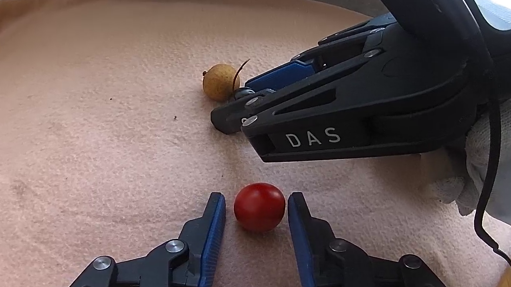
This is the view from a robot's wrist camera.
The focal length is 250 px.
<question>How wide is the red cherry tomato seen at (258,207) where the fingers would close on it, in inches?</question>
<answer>1.0 inches</answer>
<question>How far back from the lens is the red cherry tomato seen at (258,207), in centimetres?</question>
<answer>10.9 centimetres</answer>
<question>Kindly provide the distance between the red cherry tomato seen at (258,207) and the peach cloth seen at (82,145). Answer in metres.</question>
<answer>0.113 metres</answer>
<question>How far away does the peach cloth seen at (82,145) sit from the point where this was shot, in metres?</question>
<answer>0.124 metres</answer>
